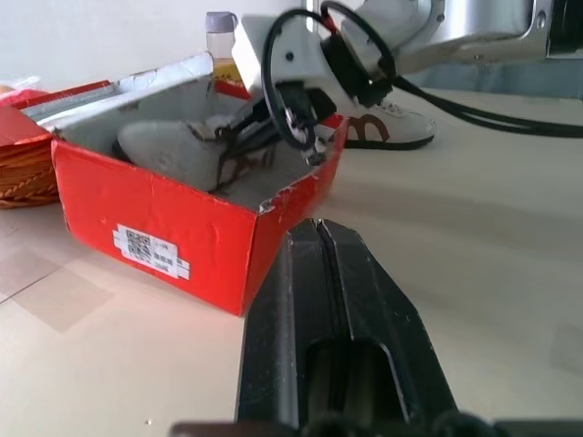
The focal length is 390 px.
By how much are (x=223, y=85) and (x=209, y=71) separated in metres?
0.018

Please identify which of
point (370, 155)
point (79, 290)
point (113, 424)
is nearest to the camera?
point (113, 424)

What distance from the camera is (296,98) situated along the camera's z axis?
22.2 centimetres

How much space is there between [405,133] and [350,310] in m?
0.442

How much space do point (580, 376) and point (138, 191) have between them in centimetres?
25.2

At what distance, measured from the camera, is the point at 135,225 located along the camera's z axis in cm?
22.5

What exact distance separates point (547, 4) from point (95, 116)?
0.279 meters

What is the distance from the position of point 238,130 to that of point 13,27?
571 mm

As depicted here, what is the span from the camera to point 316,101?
0.788 ft

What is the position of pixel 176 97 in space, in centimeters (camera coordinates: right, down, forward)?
(-9.4, -9.8, 30.9)

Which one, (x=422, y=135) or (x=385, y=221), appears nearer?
(x=385, y=221)

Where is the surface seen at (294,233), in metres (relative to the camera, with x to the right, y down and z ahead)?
(0.001, 0.003, 0.083)

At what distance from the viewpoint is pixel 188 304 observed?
239mm

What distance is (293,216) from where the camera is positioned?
21.9 centimetres

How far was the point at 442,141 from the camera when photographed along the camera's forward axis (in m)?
0.495

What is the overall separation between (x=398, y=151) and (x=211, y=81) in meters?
0.242

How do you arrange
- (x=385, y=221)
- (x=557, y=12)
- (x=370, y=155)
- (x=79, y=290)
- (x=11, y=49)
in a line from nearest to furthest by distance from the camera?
(x=557, y=12) < (x=79, y=290) < (x=385, y=221) < (x=370, y=155) < (x=11, y=49)

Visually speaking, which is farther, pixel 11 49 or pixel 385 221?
pixel 11 49

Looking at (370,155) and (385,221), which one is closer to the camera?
(385,221)

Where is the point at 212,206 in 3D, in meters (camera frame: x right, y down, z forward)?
(-0.040, -0.006, 0.198)

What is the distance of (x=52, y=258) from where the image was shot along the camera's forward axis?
280 mm

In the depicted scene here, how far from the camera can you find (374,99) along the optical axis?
259 millimetres

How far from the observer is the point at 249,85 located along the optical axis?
8.77 inches
